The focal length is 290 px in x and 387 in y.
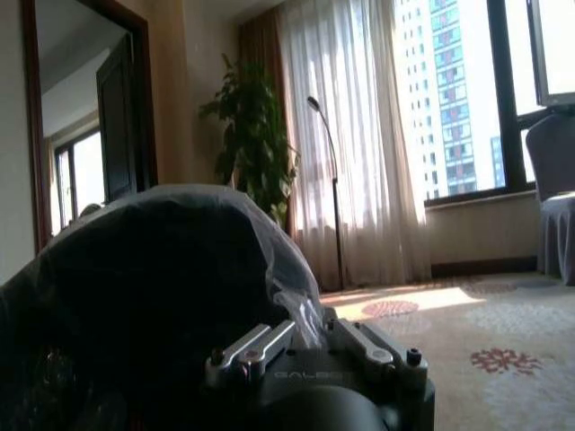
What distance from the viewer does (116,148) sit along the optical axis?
2835 millimetres

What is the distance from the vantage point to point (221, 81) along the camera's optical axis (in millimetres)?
2936

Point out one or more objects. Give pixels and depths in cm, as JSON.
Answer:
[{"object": "bin", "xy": [134, 295], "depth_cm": 20.6}]

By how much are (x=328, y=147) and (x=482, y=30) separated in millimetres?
1550

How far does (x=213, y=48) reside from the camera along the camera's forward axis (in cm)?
286.8

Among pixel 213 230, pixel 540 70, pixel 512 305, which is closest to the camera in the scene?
pixel 213 230

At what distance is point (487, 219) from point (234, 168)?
219.0 centimetres

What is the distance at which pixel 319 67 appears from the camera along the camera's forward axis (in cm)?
304.3

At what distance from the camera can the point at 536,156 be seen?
2.17 meters

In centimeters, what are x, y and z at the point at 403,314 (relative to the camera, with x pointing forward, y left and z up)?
(171.1, -67.2, -40.9)

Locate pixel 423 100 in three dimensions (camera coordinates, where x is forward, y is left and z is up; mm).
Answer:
(2757, -1274, 874)

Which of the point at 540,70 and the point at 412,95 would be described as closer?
the point at 540,70

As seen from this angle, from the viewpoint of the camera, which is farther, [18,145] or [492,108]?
[492,108]

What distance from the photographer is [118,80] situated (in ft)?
9.06

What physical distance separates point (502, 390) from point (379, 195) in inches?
76.40

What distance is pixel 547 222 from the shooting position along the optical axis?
2027mm

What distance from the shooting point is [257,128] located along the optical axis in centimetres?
241.0

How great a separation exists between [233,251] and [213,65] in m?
2.96
